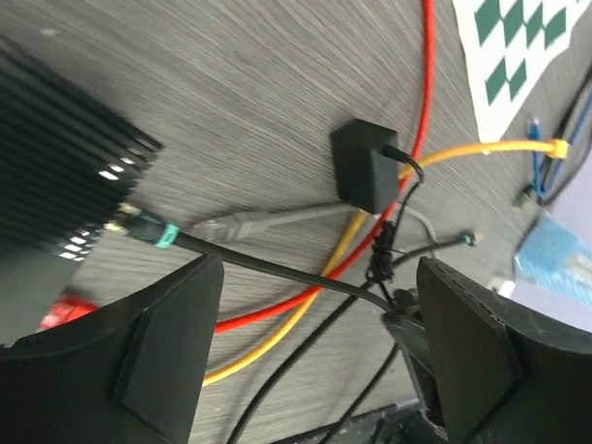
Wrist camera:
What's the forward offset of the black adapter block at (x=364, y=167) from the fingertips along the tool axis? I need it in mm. Estimated 96mm.
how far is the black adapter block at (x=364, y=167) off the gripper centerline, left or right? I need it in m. Roughly 0.026m to the right for the black adapter block at (x=364, y=167).
